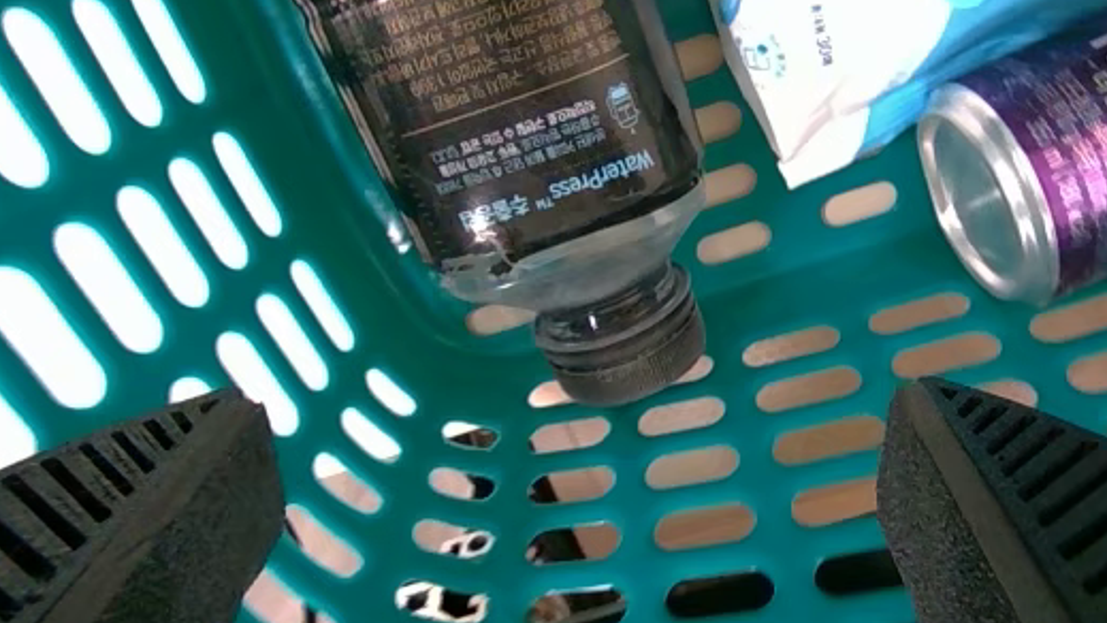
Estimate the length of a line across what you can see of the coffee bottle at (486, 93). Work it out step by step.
Physical size ≈ 6.0 cm
Edge pixels: (367, 145), (657, 21)
Size in pixels = √((657 - 367)² + (145 - 21)²) = 315 px
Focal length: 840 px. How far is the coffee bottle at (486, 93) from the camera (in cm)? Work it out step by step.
Depth = focal length × physical size / size in pixels = 840 × 6.0 / 315 = 16.0 cm
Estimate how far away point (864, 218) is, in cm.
24.0
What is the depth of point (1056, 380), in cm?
18.5
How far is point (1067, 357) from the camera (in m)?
0.19
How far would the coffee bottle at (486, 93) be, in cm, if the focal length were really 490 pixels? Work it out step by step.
Depth = focal length × physical size / size in pixels = 490 × 6.0 / 315 = 9.3 cm
